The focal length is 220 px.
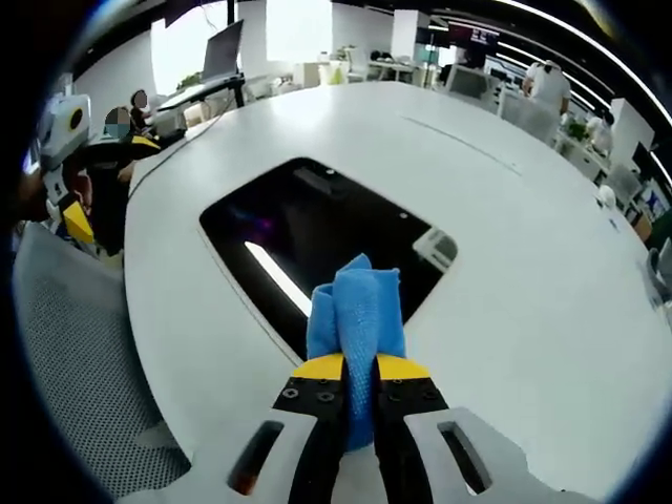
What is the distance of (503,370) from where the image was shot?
4.76 inches

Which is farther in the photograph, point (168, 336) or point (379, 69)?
point (379, 69)

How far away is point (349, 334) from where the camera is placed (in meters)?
0.109

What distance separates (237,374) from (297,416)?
3.49 inches

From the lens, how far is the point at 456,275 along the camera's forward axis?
17.1 centimetres

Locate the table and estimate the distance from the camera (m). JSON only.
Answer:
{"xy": [505, 200], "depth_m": 0.247}

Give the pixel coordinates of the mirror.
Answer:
(316, 240)

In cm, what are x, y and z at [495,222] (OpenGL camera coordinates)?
(16.8, 4.1, -21.6)

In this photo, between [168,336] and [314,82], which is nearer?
[168,336]

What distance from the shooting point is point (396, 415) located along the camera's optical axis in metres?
0.059

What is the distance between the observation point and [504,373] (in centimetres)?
11.9

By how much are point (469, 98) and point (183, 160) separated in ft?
6.882

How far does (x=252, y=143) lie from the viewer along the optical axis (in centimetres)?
32.2

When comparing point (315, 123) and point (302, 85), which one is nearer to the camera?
point (315, 123)

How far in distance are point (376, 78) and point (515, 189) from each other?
3703 millimetres

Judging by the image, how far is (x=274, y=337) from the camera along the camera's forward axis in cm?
13.5

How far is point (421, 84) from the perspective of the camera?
2.949 meters

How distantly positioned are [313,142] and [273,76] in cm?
490.4

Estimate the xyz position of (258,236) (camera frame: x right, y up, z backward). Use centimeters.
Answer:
(-8.1, 1.8, -18.6)
